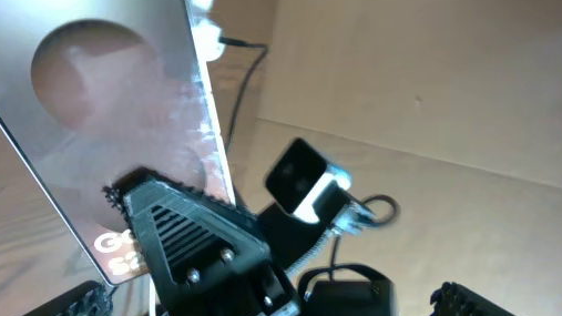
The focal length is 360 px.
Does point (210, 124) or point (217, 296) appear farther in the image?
point (217, 296)

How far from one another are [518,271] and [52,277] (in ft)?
2.802

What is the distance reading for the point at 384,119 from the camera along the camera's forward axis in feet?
2.657

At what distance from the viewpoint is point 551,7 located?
2.311ft

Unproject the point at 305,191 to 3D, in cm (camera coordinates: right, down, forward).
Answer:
(1.4, 2.0, 21.5)

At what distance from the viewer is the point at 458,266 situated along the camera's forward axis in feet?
2.605

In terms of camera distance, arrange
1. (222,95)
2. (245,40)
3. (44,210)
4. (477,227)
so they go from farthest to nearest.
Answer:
(477,227), (245,40), (222,95), (44,210)

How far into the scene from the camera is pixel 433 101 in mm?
779

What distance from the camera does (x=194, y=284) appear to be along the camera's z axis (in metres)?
0.181

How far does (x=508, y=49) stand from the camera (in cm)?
73.1

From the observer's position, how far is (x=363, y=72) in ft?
2.667

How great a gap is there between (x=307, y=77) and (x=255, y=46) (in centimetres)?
14.5

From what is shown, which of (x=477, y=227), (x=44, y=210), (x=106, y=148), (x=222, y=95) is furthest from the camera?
(x=477, y=227)

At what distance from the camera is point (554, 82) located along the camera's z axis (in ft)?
2.343

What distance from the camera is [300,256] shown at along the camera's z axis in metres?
0.224

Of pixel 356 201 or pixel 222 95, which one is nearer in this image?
pixel 356 201

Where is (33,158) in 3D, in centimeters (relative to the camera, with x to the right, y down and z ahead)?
(-9.5, 0.0, 13.6)

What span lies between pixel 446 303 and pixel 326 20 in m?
0.815

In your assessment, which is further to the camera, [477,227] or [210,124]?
[477,227]

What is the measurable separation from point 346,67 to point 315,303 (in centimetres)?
66.7

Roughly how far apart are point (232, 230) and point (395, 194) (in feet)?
2.305

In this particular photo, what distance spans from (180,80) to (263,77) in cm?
74.4

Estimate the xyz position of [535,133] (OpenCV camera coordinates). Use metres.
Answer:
(0.515, -0.049, 0.732)
